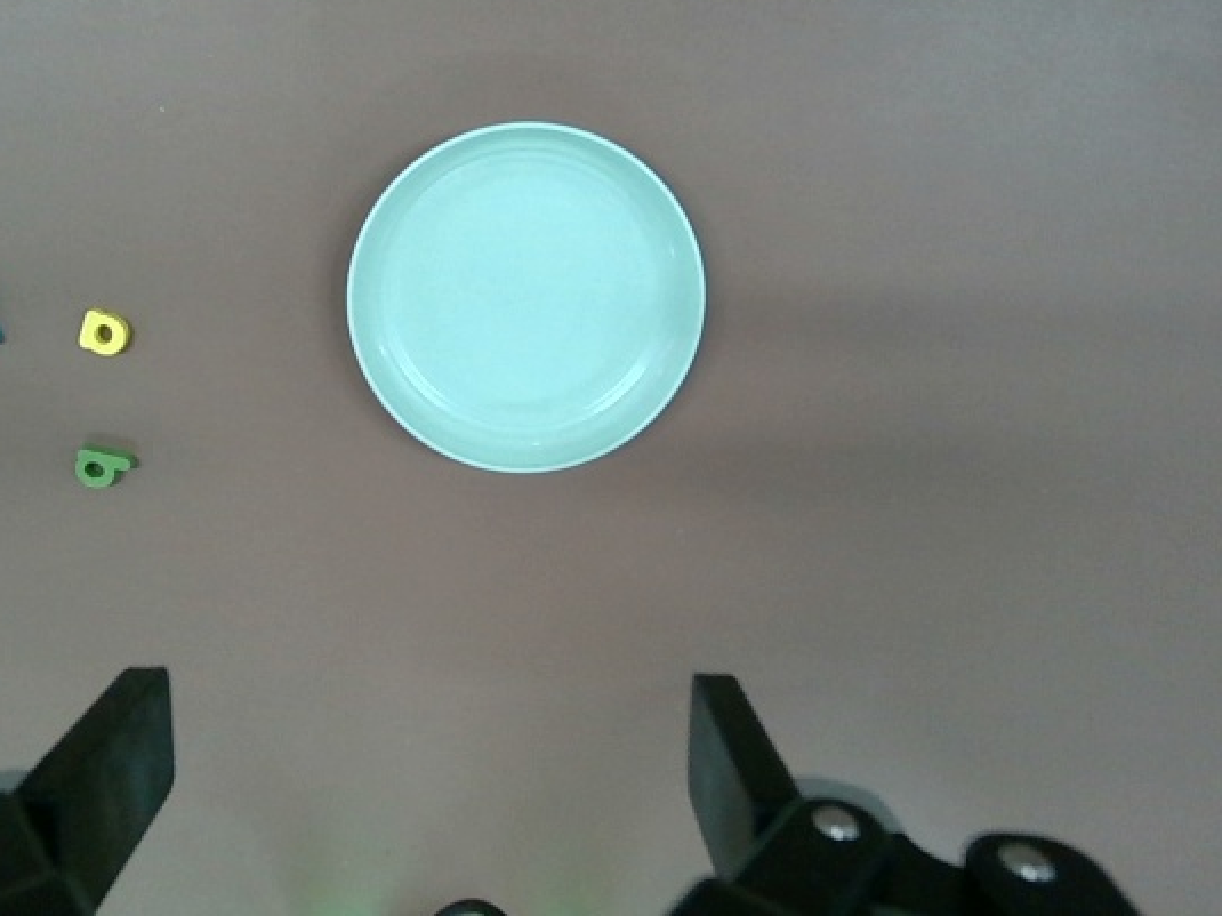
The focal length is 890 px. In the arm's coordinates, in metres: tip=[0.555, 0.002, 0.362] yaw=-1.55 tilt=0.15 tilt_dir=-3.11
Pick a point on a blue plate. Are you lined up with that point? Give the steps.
Blue plate: at (528, 275)
Spot straight below the gripper: (470, 312)
Offset right in the image: about 0.034 m
Offset up in the image: about 0.021 m
Image right, in the arm's axes = (cos(yaw), sin(yaw)) = (cos(-1.55), sin(-1.55)) = (0.021, -1.000)
Image up, in the arm's axes = (-sin(yaw), cos(yaw)) = (1.000, 0.021)
Move = offset right * image right + offset up * image up = 0.034 * (0.021, -1.000) + 0.021 * (1.000, 0.021) = (0.022, -0.034) m
Goal = tip + move = (0.555, 0.002) + (0.022, -0.034) = (0.577, -0.032) m
Distance to move = sqrt(0.022^2 + (-0.034)^2) = 0.040 m
Lined up (within 0.02 m)? 0.040 >= 0.02, so no
